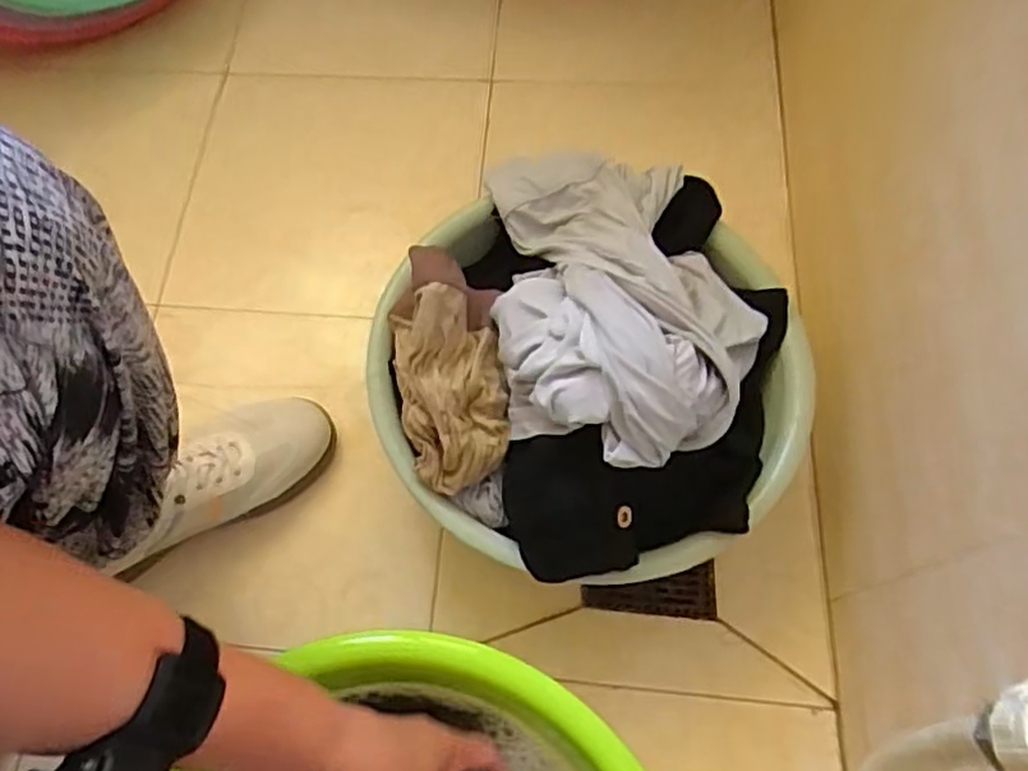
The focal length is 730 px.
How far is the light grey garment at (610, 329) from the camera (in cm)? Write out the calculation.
Opposite edges: (614, 162), (614, 467)
Actual span ≈ 20.6 cm
Span in pixels = 467 − 162 = 305 px
Depth = focal length × actual span / span in pixels = 730 × 20.6 / 305 = 49.3 cm
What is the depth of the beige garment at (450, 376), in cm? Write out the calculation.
Opposite edges: (434, 282), (466, 489)
Actual span ≈ 14.0 cm
Span in pixels = √((466 − 434)² + (489 − 282)²) = 209 px
Depth = focal length × actual span / span in pixels = 730 × 14.0 / 209 = 48.9 cm
